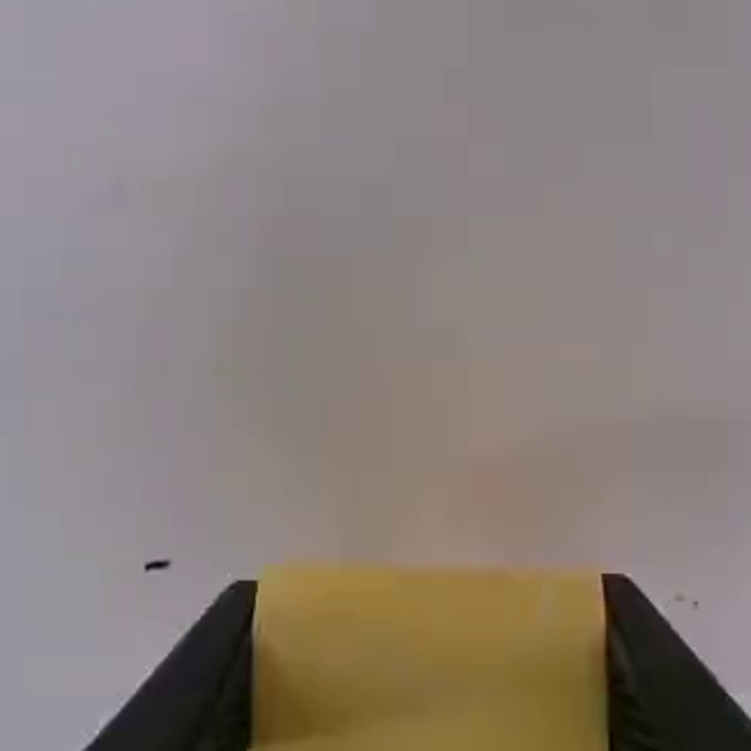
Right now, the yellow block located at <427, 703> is 1.5 centimeters from the gripper tips.
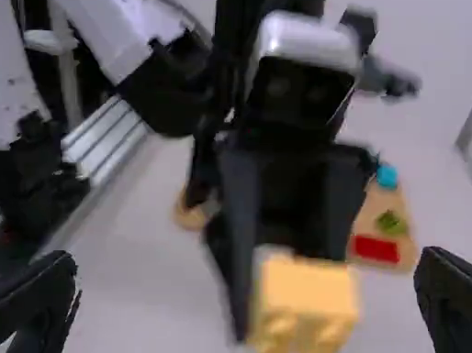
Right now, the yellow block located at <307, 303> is 3.3 centimeters from the gripper tips.
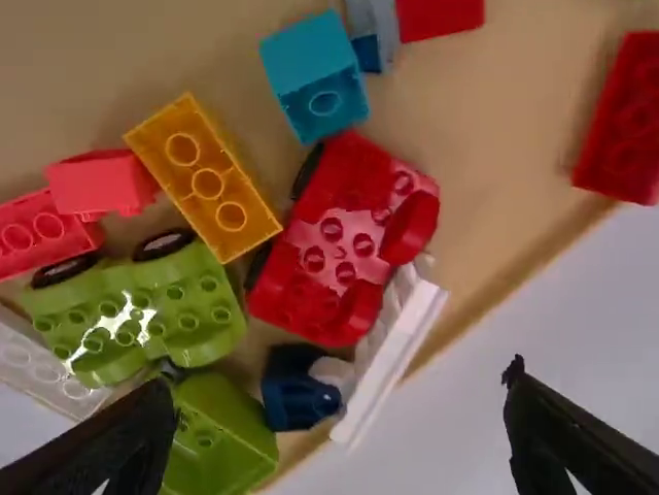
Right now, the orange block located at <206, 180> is 11.0 centimeters from the gripper tips.
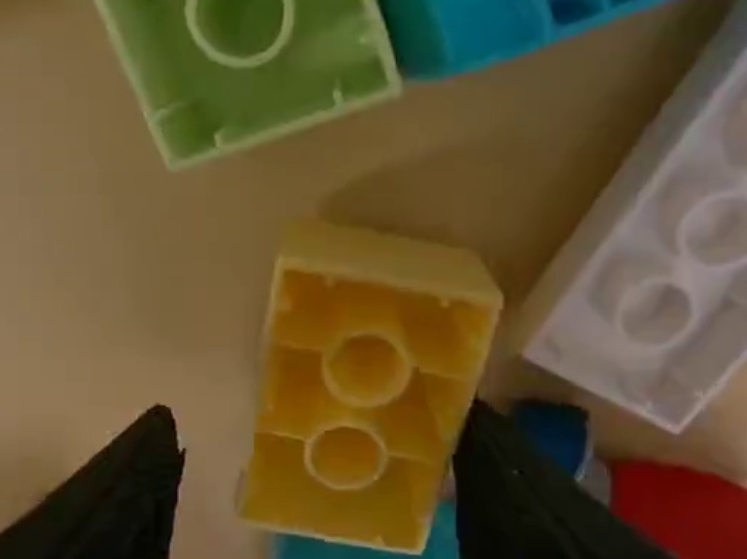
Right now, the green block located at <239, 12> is 6.6 centimeters from the gripper tips.
